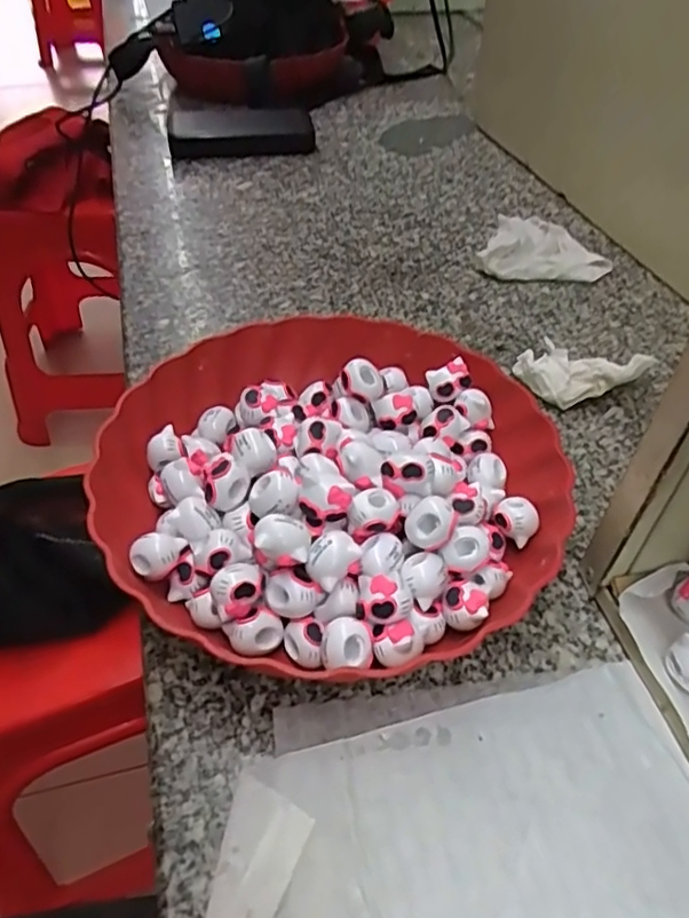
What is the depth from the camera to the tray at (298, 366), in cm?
37.6
